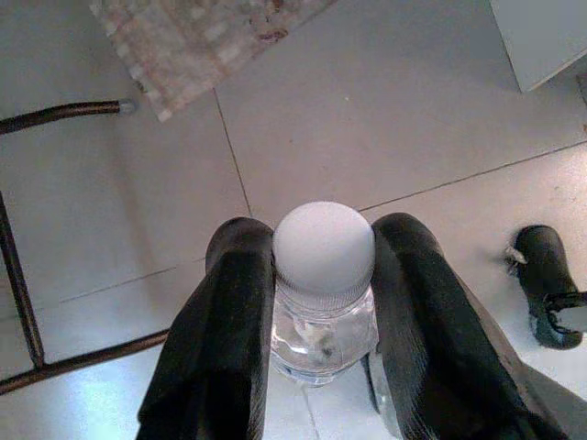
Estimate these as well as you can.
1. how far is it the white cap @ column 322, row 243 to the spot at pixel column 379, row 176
56.4 centimetres
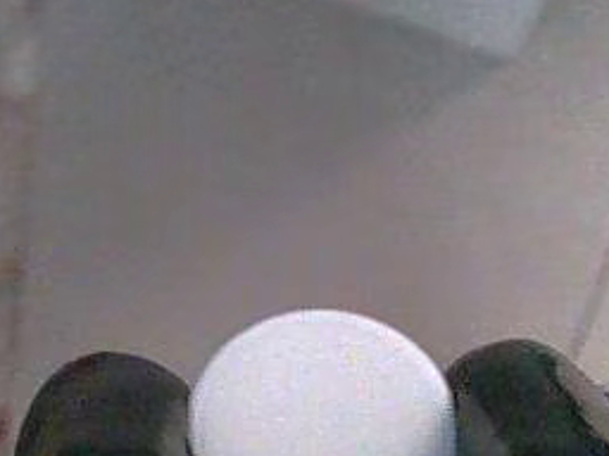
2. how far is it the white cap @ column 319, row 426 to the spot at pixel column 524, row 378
1.9 centimetres
